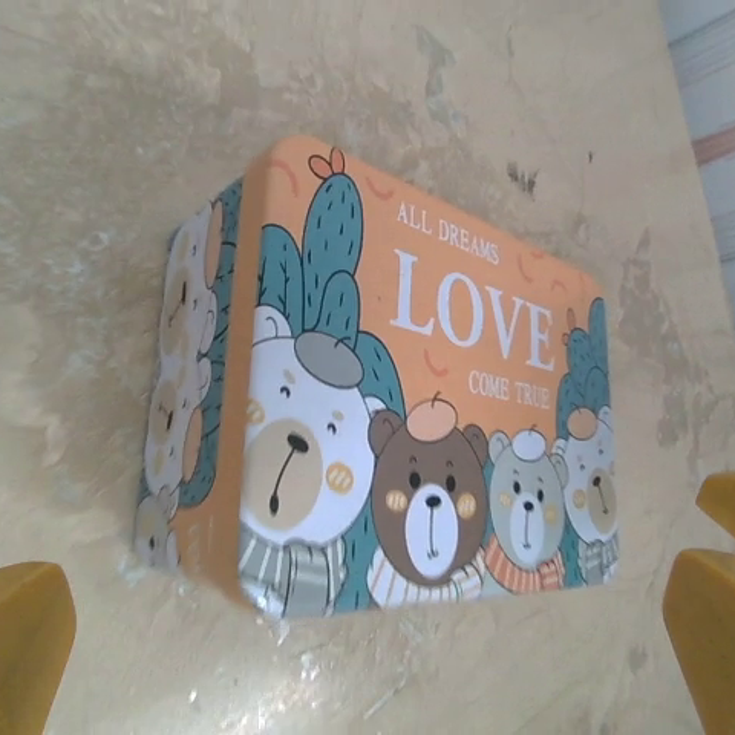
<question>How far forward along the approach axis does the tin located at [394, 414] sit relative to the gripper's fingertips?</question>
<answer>8.0 centimeters or so.</answer>
